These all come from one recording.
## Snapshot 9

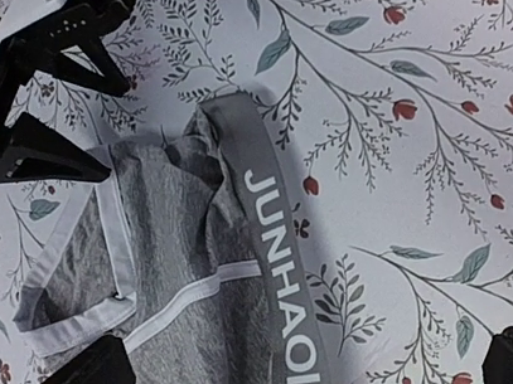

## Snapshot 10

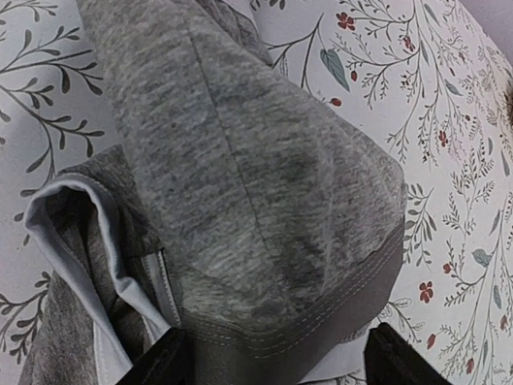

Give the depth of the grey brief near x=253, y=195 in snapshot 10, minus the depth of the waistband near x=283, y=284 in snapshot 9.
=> -14.7 cm.
